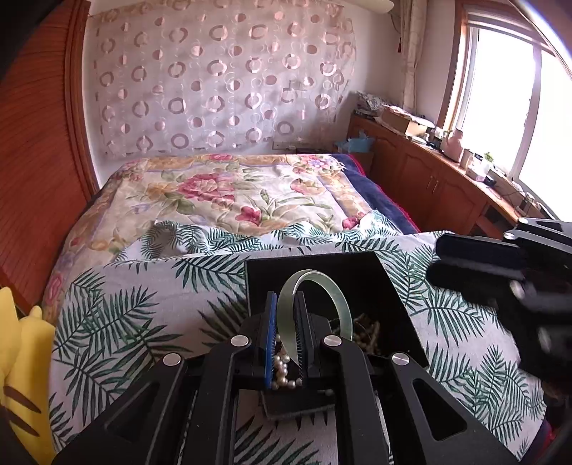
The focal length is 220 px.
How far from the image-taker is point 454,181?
1.016 m

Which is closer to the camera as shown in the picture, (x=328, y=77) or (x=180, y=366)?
(x=180, y=366)

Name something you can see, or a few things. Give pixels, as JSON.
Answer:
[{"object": "green bangle", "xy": [314, 286]}]

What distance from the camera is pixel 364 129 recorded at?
1.725 meters

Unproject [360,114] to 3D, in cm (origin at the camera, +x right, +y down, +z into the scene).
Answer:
(72.4, -125.4, 177.9)

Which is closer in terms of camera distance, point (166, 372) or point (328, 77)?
point (166, 372)

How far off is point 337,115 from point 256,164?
1218mm

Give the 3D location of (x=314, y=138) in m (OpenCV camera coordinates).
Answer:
(0.271, -0.995, 1.915)

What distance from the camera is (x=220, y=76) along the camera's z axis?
1320 millimetres

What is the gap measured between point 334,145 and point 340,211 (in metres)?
1.228

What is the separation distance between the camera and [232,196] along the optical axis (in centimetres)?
88.4

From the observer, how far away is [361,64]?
1466 millimetres

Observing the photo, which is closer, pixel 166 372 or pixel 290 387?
pixel 166 372

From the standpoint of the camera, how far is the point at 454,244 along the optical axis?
0.094m

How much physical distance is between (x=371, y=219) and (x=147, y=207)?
0.919m

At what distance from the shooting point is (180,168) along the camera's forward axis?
103.0cm

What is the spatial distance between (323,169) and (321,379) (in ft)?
4.012

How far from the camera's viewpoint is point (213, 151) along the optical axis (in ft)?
5.809
